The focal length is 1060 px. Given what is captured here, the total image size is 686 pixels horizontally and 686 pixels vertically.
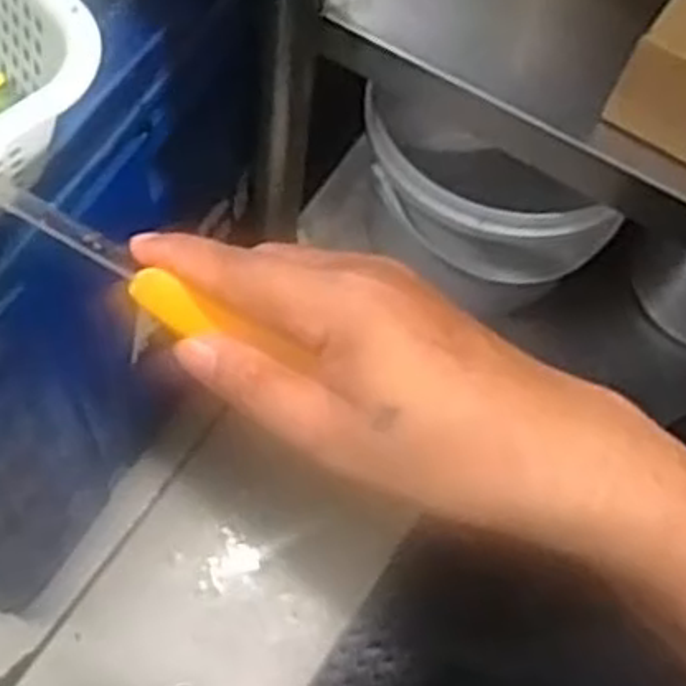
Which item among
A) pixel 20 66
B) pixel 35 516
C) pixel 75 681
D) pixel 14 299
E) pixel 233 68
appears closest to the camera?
pixel 20 66

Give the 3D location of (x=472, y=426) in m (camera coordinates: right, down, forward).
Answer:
(0.036, 0.023, 0.325)

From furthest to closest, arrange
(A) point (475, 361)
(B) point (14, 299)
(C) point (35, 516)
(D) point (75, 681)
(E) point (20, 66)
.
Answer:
(D) point (75, 681) → (C) point (35, 516) → (B) point (14, 299) → (E) point (20, 66) → (A) point (475, 361)

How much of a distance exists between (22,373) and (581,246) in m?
0.415

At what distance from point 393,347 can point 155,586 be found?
0.723 meters

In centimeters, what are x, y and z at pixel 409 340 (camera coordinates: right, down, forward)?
(1.9, -0.2, 33.1)

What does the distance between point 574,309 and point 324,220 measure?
0.712 feet

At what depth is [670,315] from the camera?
2.949 ft

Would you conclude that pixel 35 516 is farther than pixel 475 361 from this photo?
Yes

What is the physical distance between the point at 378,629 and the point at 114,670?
0.231 m

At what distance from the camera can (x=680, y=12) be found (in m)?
0.536

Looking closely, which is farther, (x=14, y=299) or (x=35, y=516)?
(x=35, y=516)

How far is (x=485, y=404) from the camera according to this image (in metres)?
0.329

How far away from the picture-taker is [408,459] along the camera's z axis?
0.332 m

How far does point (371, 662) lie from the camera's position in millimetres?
954

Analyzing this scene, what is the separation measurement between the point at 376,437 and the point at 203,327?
0.070 meters

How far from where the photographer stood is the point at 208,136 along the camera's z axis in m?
0.691

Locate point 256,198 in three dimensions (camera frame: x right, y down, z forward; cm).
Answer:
(-6.7, -11.0, 80.5)

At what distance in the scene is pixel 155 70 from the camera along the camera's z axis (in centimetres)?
57.4

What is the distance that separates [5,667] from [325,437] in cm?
70.8

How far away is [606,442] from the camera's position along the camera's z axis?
13.43 inches

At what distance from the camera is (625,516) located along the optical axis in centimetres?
33.1
